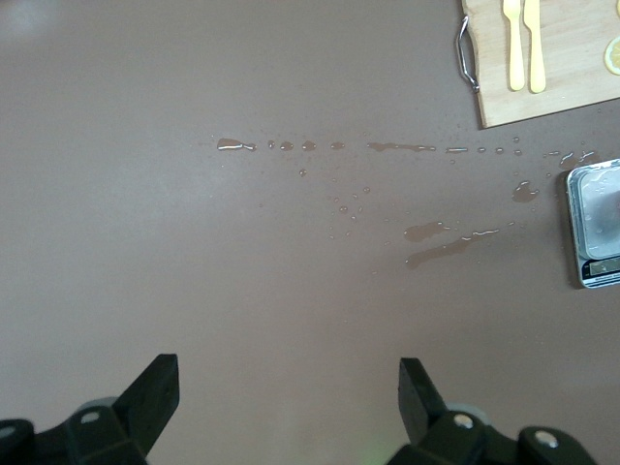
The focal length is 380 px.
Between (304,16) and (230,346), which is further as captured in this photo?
(230,346)

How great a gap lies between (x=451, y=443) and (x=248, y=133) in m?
0.58

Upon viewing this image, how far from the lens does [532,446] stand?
0.309ft

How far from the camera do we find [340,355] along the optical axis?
66.6 cm

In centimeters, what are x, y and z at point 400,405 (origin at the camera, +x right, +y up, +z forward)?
(3.6, -6.9, 15.2)

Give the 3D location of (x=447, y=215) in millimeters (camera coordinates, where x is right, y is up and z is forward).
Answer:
(225, 36, 631)

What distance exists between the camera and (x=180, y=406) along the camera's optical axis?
683 millimetres

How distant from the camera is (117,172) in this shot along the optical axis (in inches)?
24.70

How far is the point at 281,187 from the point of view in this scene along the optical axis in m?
0.63

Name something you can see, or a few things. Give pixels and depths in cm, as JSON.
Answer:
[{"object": "scale", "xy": [597, 224], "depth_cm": 59.0}]

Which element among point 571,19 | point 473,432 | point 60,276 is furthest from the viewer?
point 60,276

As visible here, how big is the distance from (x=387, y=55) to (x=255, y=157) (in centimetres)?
26.7

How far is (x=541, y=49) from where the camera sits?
577mm

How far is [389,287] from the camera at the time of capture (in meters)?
0.65

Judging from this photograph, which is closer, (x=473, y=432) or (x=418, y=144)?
(x=473, y=432)

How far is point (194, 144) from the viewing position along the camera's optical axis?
0.62m

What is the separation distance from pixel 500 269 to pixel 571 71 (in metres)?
0.33

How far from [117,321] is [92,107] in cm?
36.7
